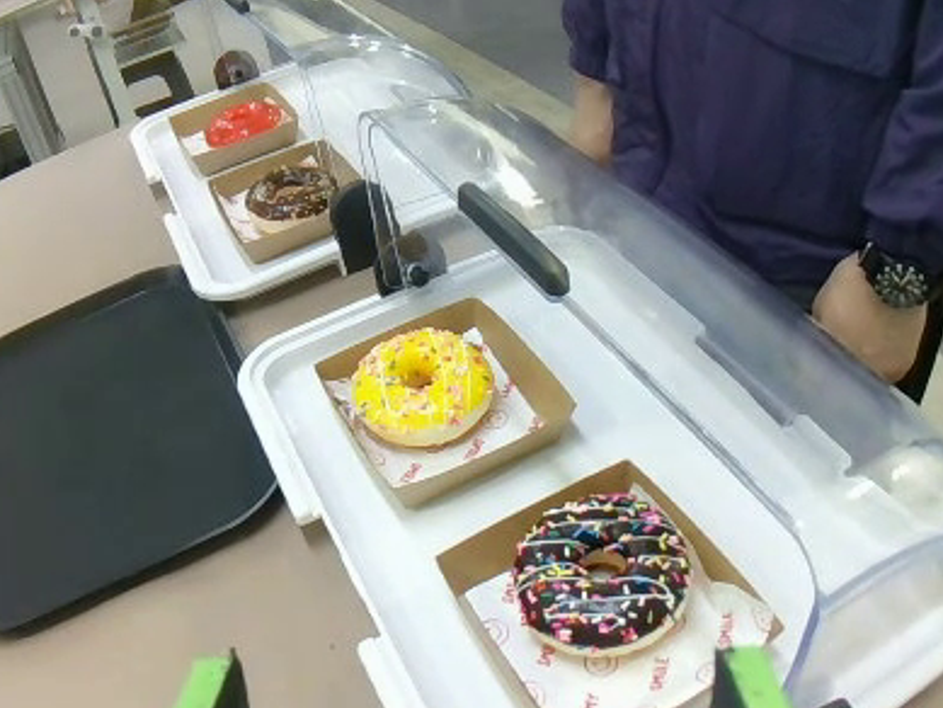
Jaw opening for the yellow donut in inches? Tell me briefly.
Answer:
Somewhere near 3.6 inches.
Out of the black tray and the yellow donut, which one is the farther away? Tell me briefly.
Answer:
It's the black tray.
